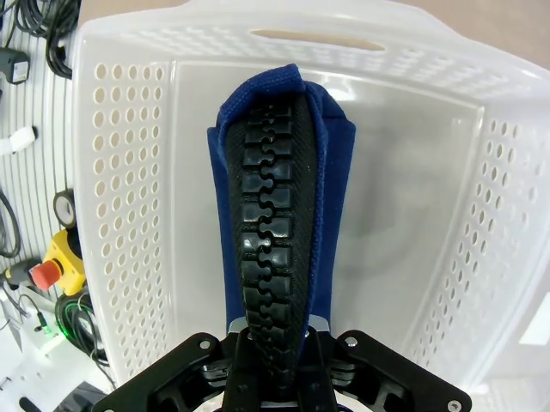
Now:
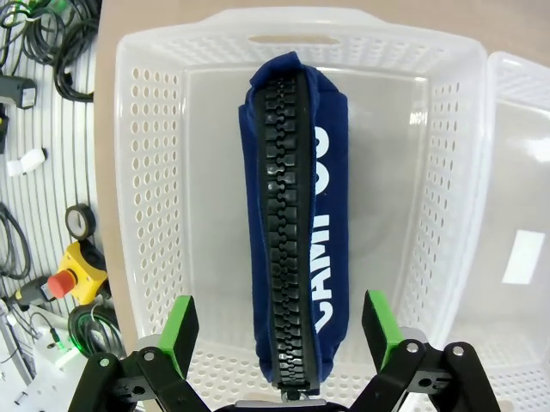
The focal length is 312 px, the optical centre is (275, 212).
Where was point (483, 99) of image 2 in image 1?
out of view
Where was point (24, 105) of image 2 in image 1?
[15, 80]
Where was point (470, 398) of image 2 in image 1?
on the gripper
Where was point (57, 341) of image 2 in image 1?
[43, 325]
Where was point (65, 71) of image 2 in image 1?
[59, 45]
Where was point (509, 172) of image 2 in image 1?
out of view
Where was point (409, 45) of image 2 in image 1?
[482, 70]
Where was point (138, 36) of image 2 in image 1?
[102, 23]
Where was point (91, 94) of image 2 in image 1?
hidden
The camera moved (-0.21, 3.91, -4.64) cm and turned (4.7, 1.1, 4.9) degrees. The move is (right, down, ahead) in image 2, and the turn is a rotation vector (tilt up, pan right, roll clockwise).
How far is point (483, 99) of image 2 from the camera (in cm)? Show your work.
Same point in image 1: out of view, so can't triangulate
Depth by eye ≈ 13.2 cm
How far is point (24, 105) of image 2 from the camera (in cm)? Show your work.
Same point in image 1: (15, 80)
Lens distortion: too large to triangulate
Depth by eye ≈ 38.6 cm
